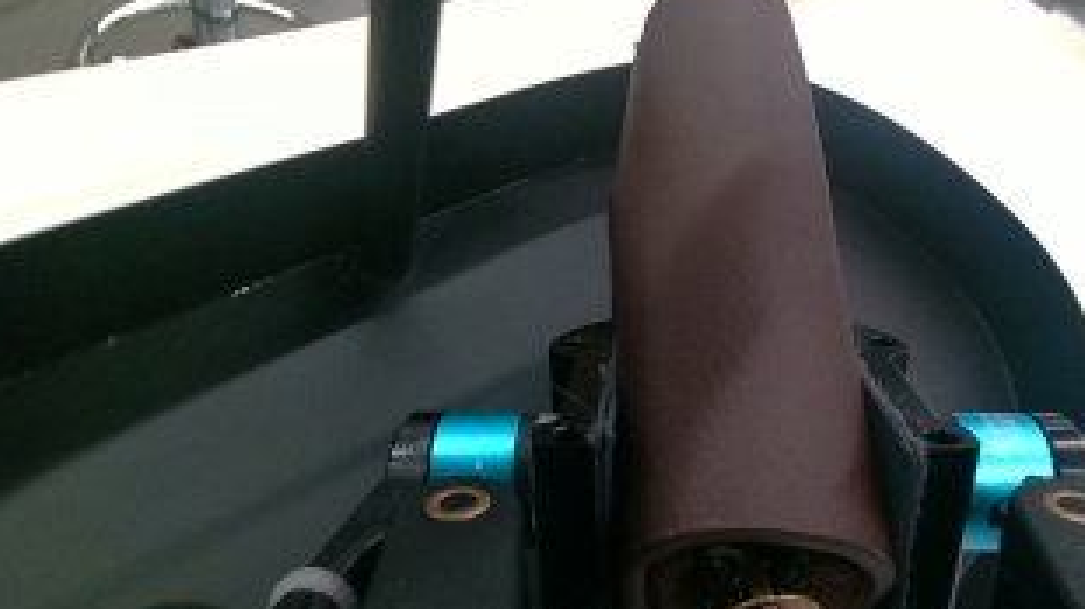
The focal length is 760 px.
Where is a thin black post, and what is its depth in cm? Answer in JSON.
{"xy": [383, 250], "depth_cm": 16.8}
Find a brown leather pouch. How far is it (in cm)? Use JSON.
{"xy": [761, 568], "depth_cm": 8.4}
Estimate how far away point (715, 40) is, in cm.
14.0
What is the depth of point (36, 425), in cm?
13.2
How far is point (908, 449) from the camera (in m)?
0.082
